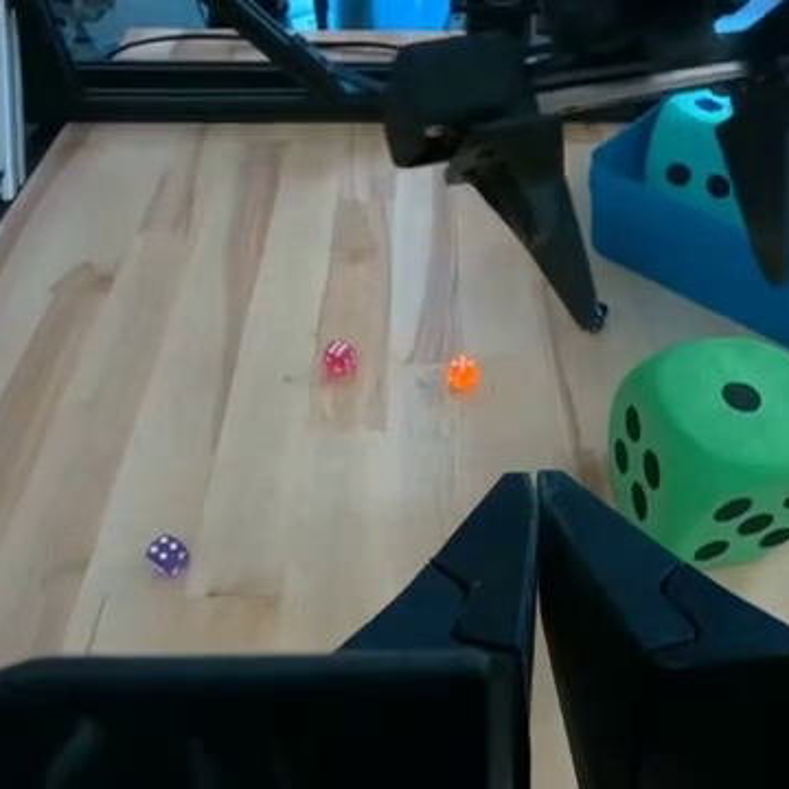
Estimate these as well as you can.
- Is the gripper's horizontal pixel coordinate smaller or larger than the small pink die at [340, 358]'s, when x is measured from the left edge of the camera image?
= larger
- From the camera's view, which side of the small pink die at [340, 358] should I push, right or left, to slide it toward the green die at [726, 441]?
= left
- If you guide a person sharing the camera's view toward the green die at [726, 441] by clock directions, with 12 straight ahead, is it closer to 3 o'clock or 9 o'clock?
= 3 o'clock
